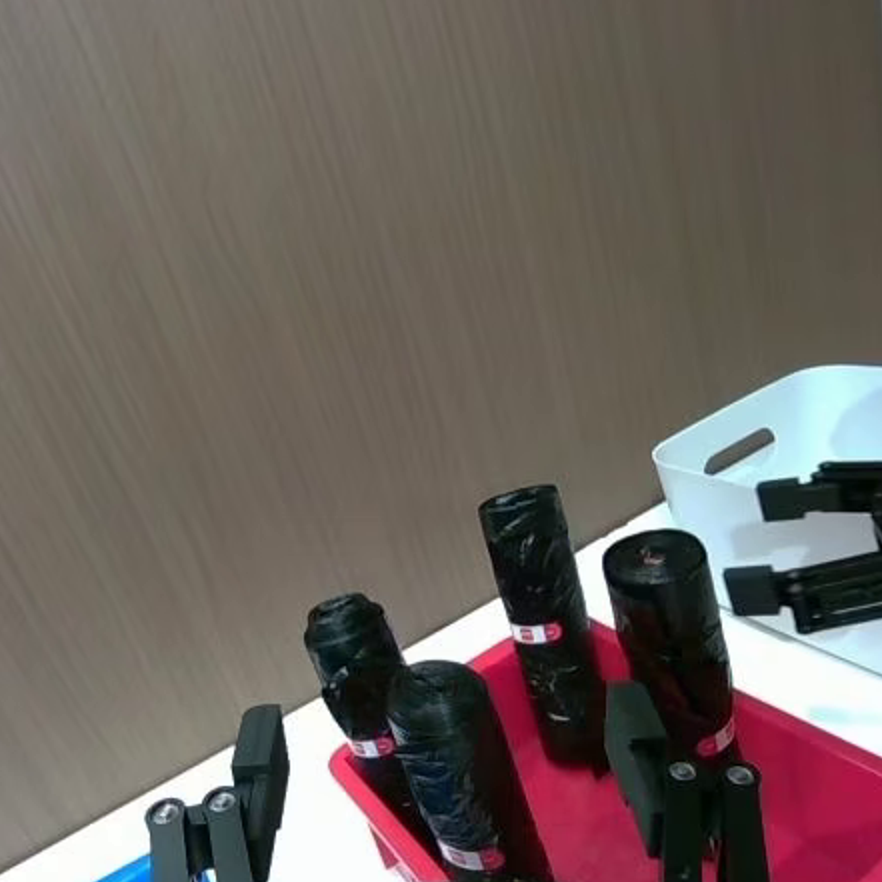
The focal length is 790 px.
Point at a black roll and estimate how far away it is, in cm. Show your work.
Location: (453, 747)
Endpoints: (412, 795), (511, 762)
Apparent size = sqrt((511 - 412)^2 + (795 - 762)^2) = 104 px
Actual size ≈ 4.0 cm
Distance = focal length * actual size / apparent size = 790 * 4.0 / 104 = 30.4 cm
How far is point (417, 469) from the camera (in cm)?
61.4
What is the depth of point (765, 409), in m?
0.609
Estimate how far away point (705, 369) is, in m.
0.730
